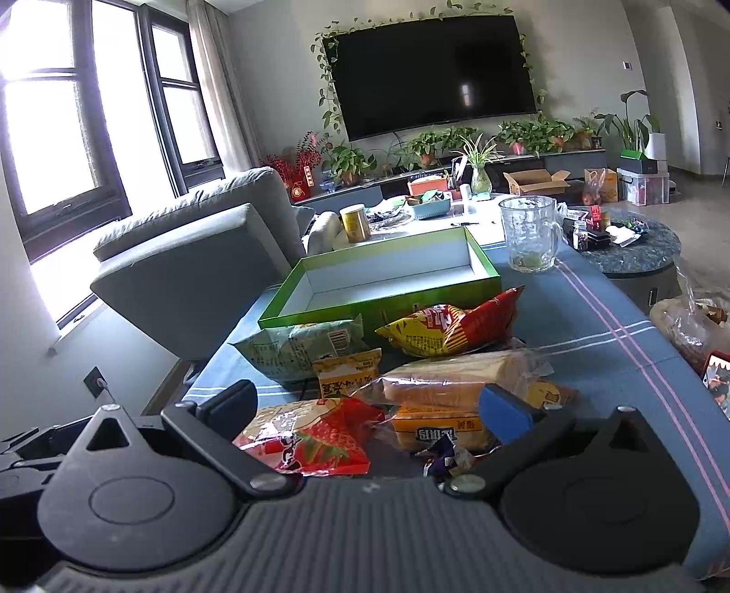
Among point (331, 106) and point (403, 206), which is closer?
point (403, 206)

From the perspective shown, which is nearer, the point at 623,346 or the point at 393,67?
the point at 623,346

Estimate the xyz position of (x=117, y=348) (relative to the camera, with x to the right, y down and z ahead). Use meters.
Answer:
(-0.961, 0.178, 1.024)

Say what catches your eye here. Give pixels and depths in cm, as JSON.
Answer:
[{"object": "wrapped bread loaf", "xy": [456, 381], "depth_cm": 22.0}, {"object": "red packet", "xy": [315, 436], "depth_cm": 20.0}, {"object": "blue-clothed counter", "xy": [593, 319], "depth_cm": 31.9}]

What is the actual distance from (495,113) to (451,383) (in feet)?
8.992

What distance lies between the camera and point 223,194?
69.0 centimetres

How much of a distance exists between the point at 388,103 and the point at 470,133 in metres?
0.667

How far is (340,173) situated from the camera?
2.373m

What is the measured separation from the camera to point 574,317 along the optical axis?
1.094 feet

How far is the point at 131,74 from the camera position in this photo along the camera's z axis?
124.9cm

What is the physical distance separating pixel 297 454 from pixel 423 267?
1.284 ft

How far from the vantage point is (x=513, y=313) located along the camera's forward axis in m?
0.292

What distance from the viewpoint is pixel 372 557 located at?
3.8 centimetres

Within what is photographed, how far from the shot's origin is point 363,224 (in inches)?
43.83

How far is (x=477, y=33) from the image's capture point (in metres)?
1.948

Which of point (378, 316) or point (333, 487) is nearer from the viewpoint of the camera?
point (333, 487)

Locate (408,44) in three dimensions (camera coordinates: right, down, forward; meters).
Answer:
(0.296, -1.964, 2.033)

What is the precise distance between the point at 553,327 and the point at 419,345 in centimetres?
16.2
